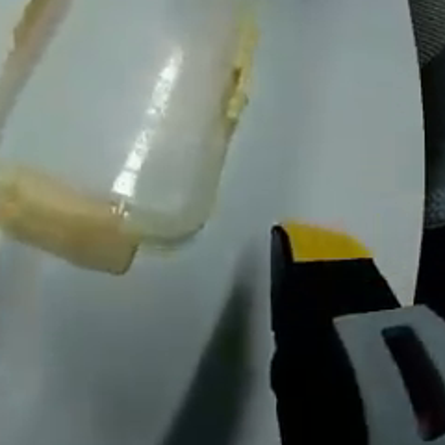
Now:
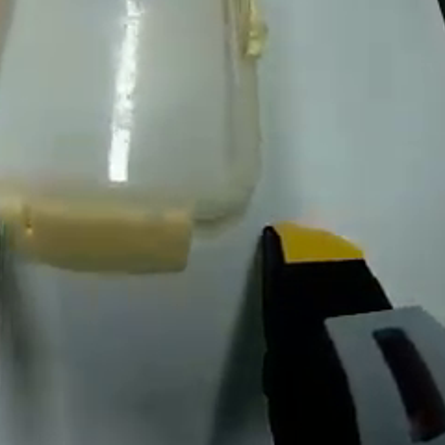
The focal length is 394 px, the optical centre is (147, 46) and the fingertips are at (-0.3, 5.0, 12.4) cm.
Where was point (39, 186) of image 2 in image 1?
[35, 173]
